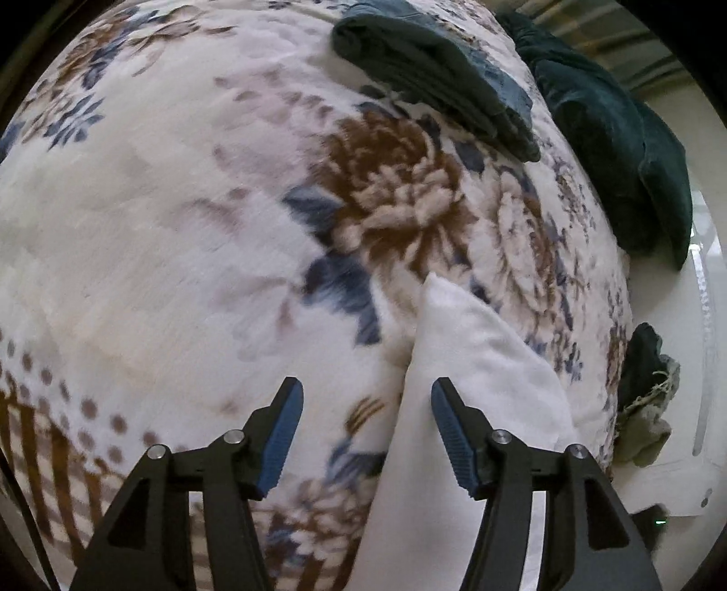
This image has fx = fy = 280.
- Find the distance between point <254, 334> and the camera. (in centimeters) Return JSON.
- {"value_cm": 15.7}
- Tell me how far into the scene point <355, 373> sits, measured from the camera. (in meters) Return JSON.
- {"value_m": 0.182}
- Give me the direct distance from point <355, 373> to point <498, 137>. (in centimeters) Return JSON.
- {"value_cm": 36.8}
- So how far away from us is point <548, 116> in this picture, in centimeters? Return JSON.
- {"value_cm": 49.6}
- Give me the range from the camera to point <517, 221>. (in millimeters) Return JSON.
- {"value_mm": 299}
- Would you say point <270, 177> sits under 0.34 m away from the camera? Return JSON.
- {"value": true}
